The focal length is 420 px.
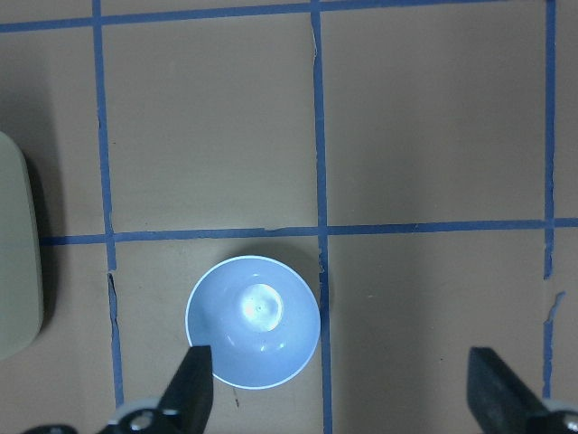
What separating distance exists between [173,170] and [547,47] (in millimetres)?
417

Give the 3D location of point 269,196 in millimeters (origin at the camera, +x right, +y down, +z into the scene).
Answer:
(-24, -24, 463)

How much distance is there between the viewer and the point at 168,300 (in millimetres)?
480

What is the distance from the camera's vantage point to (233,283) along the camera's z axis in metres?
0.45

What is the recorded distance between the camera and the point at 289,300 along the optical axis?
0.45 meters

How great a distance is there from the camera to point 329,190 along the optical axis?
457 millimetres

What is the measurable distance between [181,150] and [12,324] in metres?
0.25

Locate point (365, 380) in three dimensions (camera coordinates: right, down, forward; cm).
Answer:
(8.3, 18.1, 47.0)

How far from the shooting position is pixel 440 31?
0.44 metres

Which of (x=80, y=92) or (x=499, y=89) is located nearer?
(x=499, y=89)

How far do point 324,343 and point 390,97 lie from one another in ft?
0.91

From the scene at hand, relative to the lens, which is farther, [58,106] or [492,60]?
[58,106]

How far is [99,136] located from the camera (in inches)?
18.51

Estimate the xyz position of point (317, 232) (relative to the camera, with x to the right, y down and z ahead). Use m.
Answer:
(0.029, 0.015, 0.462)

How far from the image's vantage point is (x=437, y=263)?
1.491 ft

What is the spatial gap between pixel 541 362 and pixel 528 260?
0.11m

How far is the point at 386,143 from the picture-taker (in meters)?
0.45

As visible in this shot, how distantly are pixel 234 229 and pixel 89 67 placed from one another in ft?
0.79

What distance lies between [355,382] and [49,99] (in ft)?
1.54

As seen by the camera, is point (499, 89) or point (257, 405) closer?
point (499, 89)

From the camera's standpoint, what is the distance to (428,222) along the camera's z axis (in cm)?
45.2
